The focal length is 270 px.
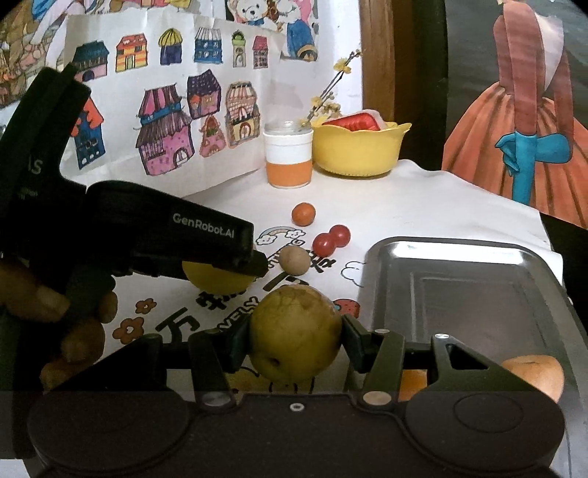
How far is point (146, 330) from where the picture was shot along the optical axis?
0.20 m

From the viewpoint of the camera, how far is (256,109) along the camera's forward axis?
0.41 meters

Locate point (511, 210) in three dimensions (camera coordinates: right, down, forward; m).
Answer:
(0.386, -0.078, 0.379)

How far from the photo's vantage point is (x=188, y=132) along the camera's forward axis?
31.6cm

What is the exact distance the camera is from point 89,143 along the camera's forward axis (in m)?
0.22

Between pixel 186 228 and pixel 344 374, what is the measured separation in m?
0.13

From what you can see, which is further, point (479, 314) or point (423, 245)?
point (423, 245)

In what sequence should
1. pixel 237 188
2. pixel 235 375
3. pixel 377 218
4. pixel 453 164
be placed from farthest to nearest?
pixel 453 164 → pixel 237 188 → pixel 377 218 → pixel 235 375

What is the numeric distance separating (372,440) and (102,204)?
11.0cm

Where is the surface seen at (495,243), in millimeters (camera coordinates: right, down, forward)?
(221, -11, 246)

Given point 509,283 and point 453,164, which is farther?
point 453,164

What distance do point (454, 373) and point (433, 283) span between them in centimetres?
18.9

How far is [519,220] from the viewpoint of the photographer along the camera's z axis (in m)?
0.34

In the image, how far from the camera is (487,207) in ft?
1.27

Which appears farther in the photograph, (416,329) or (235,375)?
(416,329)

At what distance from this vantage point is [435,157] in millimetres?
722

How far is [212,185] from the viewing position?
1.234ft

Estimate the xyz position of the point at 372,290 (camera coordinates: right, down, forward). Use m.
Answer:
(0.063, 0.031, 0.223)

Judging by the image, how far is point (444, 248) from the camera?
26.1 cm

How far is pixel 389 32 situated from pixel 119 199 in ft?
2.12

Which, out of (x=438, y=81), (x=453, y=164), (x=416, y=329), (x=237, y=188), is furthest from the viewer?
(x=453, y=164)

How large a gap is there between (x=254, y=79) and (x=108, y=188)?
1.301 feet

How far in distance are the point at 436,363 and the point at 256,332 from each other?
74 mm
